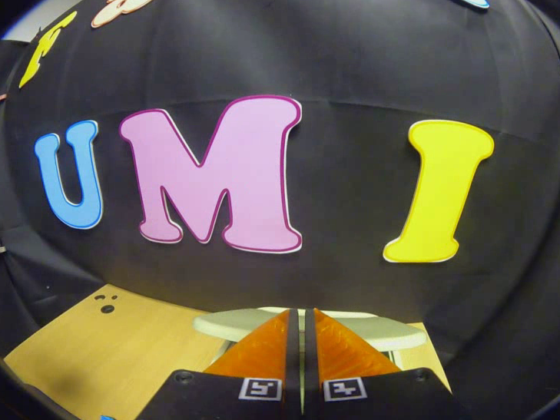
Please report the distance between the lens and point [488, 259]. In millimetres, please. 377 mm
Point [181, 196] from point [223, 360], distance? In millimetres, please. 383 mm
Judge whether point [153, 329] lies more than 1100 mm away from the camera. no
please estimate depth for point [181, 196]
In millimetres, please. 421 mm
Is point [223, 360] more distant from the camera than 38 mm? yes
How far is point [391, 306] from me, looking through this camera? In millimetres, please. 479 mm
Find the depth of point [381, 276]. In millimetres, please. 435 mm
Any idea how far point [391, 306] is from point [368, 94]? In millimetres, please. 489 mm
